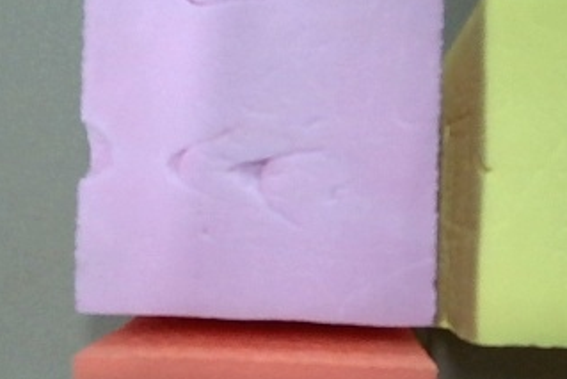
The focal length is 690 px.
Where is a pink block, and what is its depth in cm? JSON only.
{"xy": [260, 111], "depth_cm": 11.8}
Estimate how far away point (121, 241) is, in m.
0.12
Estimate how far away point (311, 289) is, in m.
0.12
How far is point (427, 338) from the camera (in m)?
0.17
